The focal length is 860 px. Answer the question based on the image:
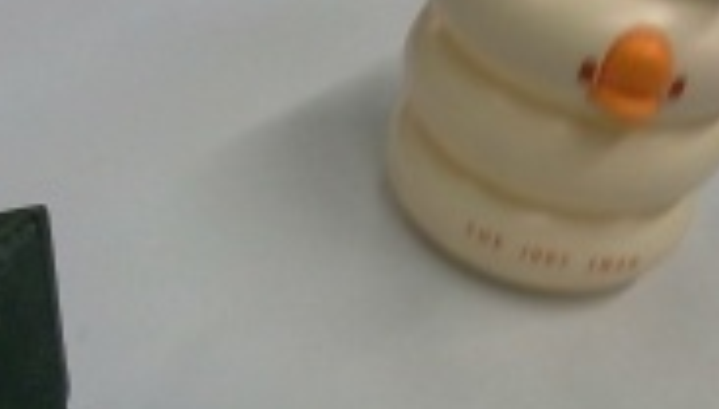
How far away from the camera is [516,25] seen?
208 mm

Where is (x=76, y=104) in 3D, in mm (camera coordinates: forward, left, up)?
(304, 99, 35)

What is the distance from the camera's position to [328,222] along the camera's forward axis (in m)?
0.277

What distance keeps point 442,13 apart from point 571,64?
0.043 metres

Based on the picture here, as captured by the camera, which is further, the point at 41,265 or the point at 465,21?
the point at 465,21

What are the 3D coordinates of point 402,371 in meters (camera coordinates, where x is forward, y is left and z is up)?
(0.237, -0.012, -0.046)

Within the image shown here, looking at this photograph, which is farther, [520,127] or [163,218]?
[163,218]

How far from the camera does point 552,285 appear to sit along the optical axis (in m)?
0.253

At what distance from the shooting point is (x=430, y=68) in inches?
9.63

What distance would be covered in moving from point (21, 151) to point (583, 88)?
0.593 ft

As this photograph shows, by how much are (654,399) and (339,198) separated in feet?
0.385

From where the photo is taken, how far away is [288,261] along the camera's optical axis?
0.262 m

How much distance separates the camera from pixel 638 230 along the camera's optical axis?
0.249 m

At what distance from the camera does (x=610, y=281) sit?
258mm

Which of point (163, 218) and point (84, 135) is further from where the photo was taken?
point (84, 135)

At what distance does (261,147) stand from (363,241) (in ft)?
0.181

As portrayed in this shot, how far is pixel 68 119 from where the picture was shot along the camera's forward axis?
0.296 m
